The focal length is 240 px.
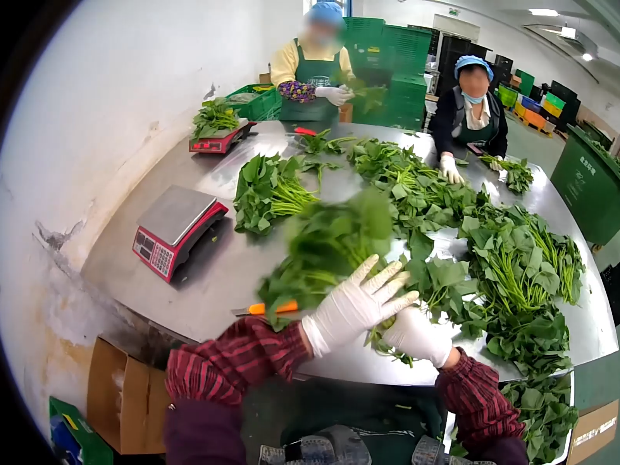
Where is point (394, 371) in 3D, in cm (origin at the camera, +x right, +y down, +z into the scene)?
(18.2, 32.0, 45.2)

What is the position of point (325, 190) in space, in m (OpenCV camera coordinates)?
(0.057, -0.158, 0.896)

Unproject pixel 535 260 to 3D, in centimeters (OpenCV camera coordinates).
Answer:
(68.3, 8.0, 48.0)

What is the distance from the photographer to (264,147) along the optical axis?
1.252 meters

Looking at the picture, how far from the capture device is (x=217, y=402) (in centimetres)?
24.1

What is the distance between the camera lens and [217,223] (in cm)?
80.2

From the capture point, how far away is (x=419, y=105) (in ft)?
7.533

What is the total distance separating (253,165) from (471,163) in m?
1.113

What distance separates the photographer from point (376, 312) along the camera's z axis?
0.957 ft

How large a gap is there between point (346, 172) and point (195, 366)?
2.837 feet

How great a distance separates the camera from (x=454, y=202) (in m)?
0.722

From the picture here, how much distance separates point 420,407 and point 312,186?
89.2cm

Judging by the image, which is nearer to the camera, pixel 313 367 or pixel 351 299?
pixel 351 299

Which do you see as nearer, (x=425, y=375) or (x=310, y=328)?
(x=310, y=328)

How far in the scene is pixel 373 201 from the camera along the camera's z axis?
1.095ft

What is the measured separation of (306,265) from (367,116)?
267.0cm

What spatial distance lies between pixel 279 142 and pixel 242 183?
2.014 ft

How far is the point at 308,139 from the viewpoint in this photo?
106.1 cm

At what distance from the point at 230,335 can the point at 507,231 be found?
0.779 m

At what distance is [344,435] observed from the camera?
0.829 feet
